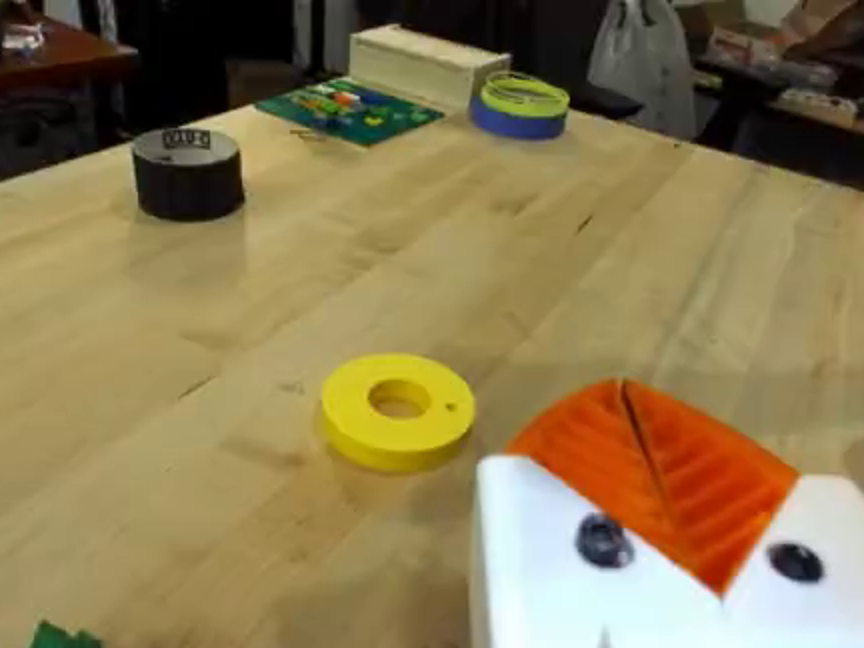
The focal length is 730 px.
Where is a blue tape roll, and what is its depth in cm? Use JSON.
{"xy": [527, 129], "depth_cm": 86.3}
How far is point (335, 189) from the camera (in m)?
0.687
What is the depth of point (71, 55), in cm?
124.7
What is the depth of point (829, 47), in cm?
179.0
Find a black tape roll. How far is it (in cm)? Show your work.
Pixel: (185, 159)
Edge pixels: (137, 179), (240, 169)
Apparent size = sqrt((240 - 137)^2 + (179 - 169)^2) = 103 px
True size ≈ 8.1 cm
Distance from the camera = focal length * true size / apparent size = 730 * 8.1 / 103 = 57.4 cm
